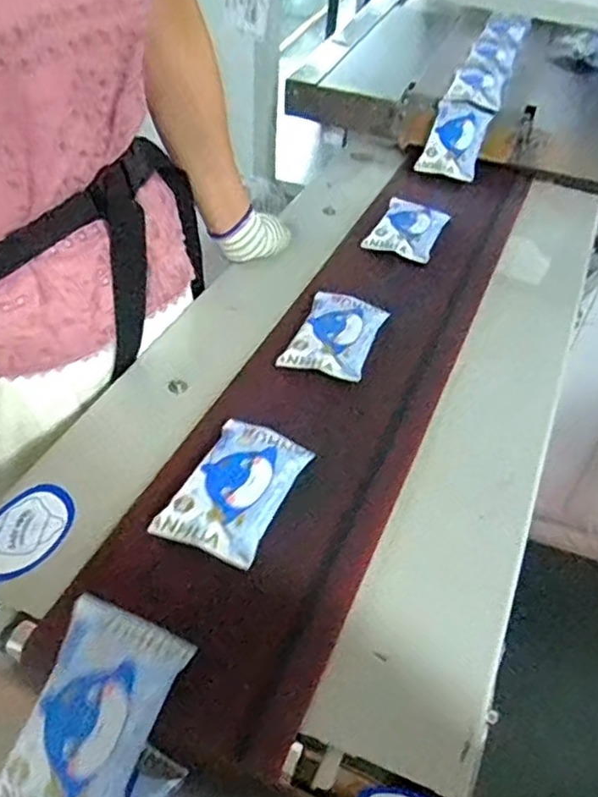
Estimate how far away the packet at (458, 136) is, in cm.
103.0
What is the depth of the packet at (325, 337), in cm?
71.7
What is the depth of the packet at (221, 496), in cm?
55.6
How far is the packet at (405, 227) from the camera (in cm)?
88.1
